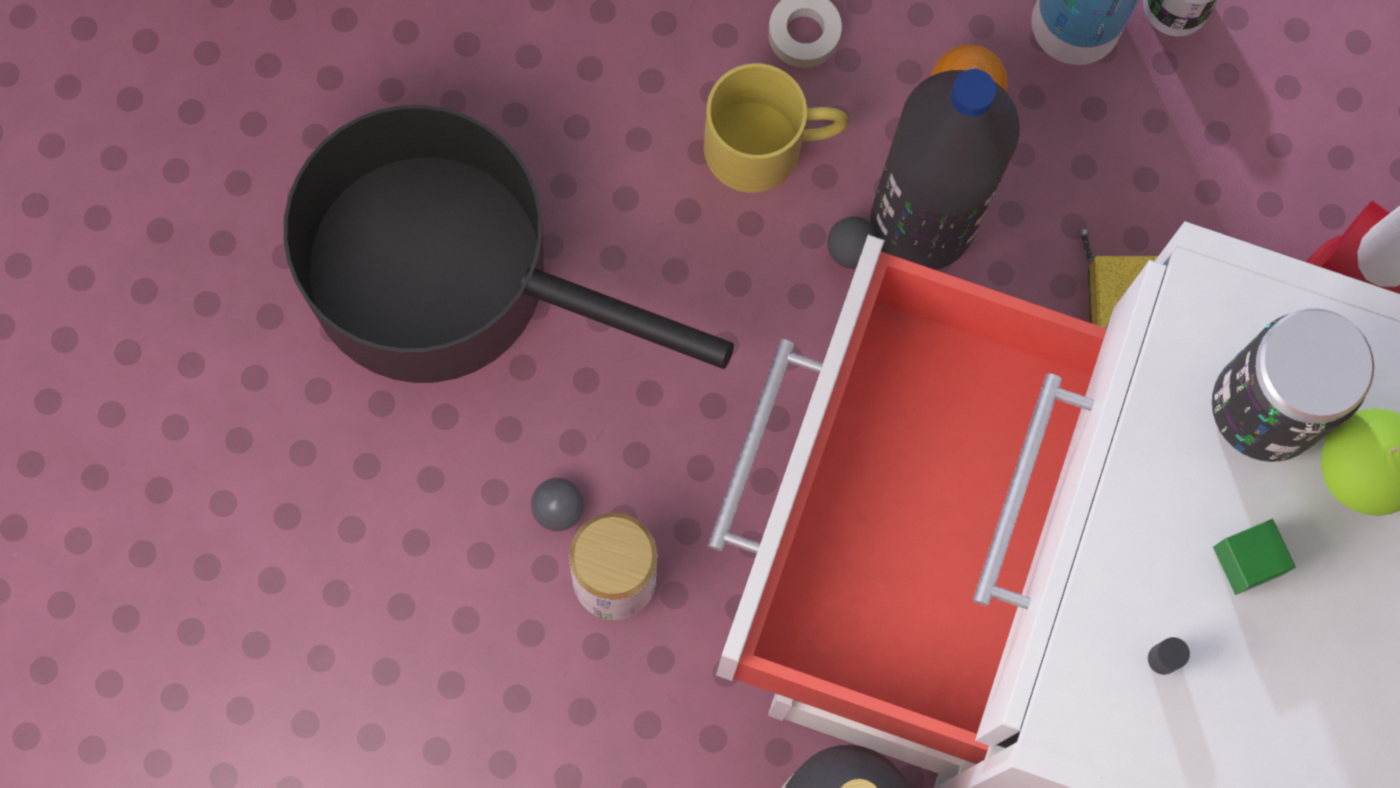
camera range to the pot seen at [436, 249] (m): 1.97
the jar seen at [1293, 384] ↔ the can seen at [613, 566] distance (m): 0.59
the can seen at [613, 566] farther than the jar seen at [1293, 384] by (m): 0.41
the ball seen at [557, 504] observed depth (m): 1.88
